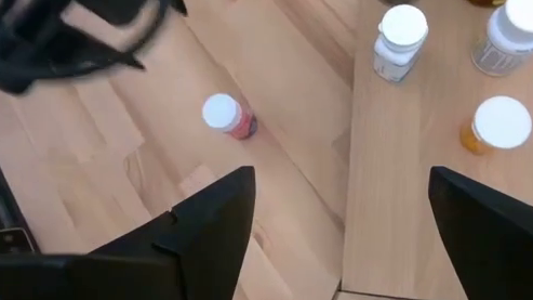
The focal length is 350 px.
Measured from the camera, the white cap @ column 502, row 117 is 29.1 centimeters away.
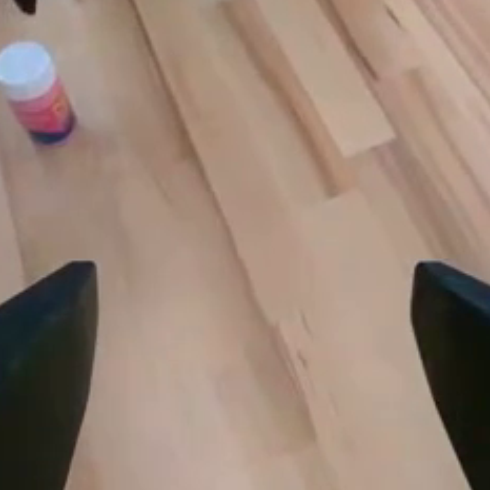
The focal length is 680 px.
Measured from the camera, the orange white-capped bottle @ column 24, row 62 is 45.2 centimeters away.
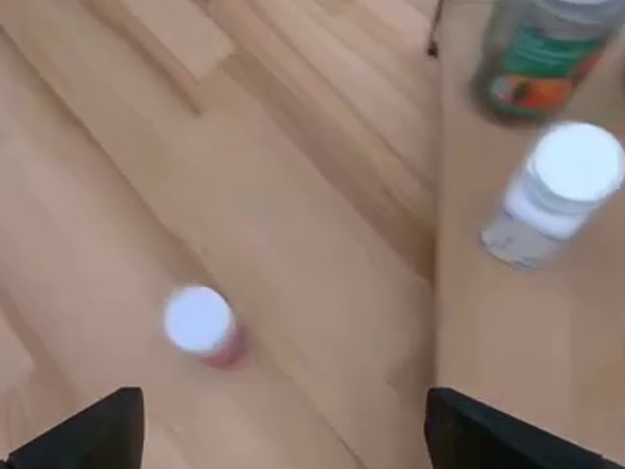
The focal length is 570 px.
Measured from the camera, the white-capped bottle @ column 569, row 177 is 25.6 centimeters away.
